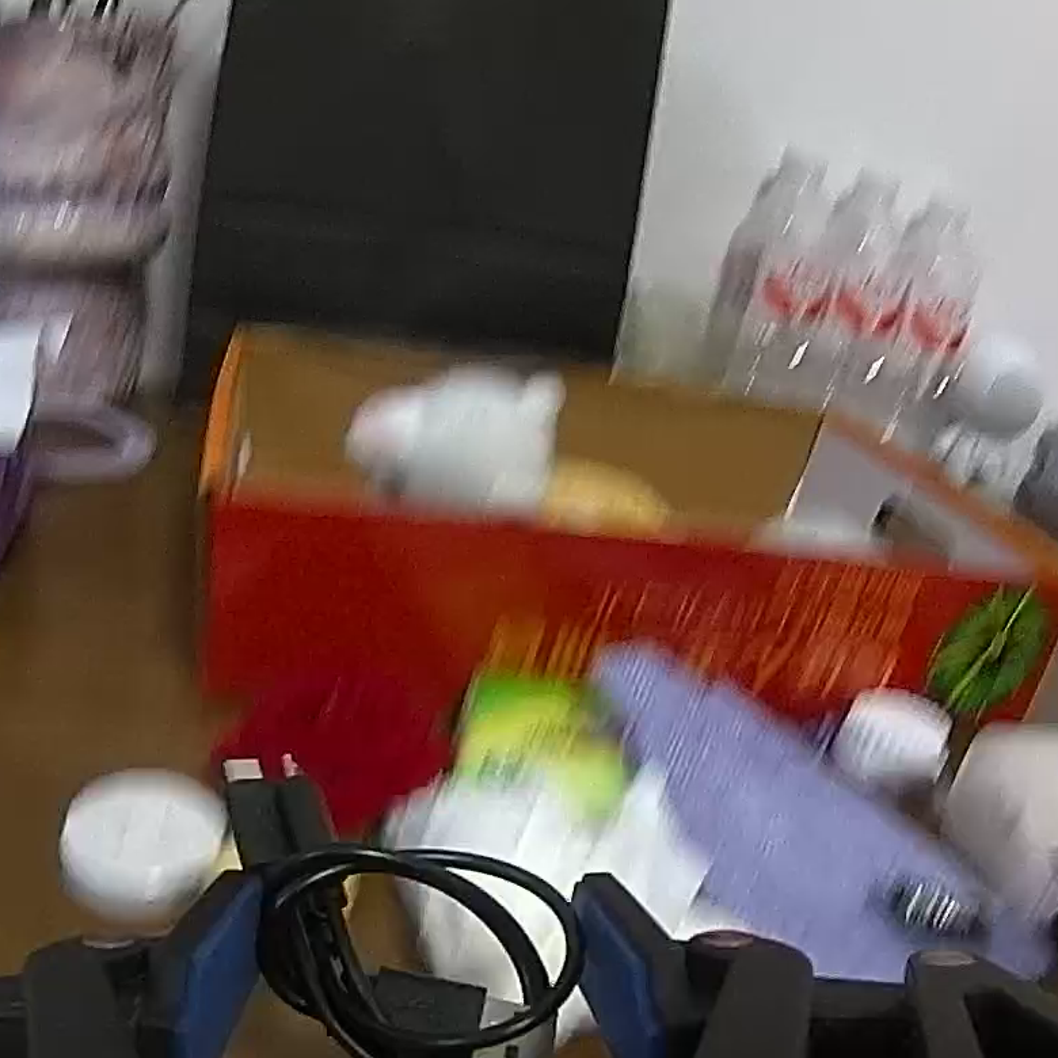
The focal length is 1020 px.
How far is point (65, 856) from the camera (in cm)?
23.3
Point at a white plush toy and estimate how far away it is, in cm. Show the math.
Pixel: (463, 427)
Edges: (350, 424), (555, 447)
Span in pixels = √((555 - 350)² + (447 - 424)²) = 206 px
True span ≈ 6.3 cm
Distance from the camera = focal length · true span / span in pixels = 1020 · 6.3 / 206 = 31.2 cm
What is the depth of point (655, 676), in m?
0.294
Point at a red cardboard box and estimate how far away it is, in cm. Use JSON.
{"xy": [564, 604], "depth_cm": 31.2}
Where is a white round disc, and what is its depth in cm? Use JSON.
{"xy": [144, 841], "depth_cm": 24.0}
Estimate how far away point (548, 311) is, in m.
0.576
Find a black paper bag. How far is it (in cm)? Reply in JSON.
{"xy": [429, 143], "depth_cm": 53.4}
